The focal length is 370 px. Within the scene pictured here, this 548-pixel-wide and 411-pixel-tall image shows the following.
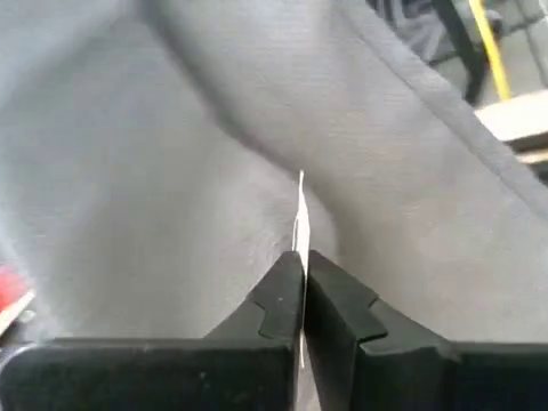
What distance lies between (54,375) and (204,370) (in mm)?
15

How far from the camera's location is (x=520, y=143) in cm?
51.7

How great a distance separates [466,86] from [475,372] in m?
2.298

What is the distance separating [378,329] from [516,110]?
0.647 m

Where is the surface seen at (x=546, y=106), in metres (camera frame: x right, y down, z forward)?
(0.389, -0.141, 0.540)

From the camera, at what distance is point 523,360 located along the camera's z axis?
0.035 metres

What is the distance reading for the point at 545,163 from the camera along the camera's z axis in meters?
0.463

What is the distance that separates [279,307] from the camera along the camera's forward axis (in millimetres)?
70

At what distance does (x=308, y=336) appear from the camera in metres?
0.092

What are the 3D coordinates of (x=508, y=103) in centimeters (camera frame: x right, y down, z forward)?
(37.5, -16.3, 60.3)

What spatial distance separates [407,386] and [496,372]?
0.038ft

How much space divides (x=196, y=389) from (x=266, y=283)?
0.156 feet

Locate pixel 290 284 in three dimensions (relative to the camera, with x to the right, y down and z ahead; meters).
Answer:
(0.004, 0.018, 0.082)

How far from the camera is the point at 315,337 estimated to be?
8.7 centimetres

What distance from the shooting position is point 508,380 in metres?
0.035

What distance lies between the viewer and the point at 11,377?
0.034 m

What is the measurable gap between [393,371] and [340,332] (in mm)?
21

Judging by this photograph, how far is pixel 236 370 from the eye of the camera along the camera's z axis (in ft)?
0.112
